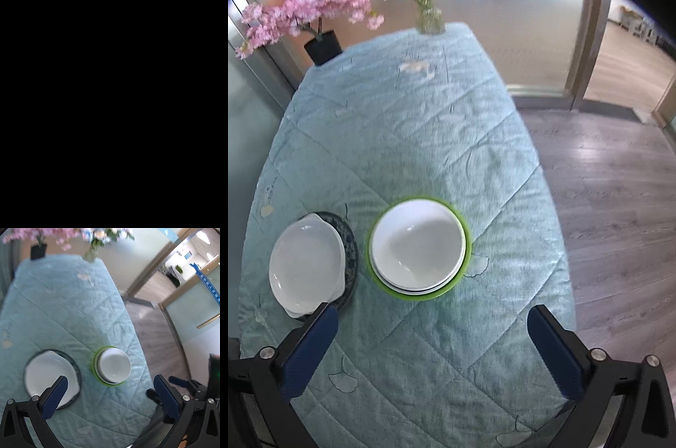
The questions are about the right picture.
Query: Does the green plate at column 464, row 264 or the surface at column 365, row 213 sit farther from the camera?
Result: That would be the surface at column 365, row 213.
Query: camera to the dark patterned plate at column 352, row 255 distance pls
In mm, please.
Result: The dark patterned plate at column 352, row 255 sits about 299 millimeters away.
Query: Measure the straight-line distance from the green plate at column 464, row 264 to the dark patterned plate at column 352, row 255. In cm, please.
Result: Just about 16.3 centimeters.
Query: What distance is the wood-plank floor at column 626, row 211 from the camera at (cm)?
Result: That's 81.3 centimeters.
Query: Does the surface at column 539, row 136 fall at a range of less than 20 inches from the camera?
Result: no
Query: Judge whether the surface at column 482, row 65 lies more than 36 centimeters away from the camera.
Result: yes
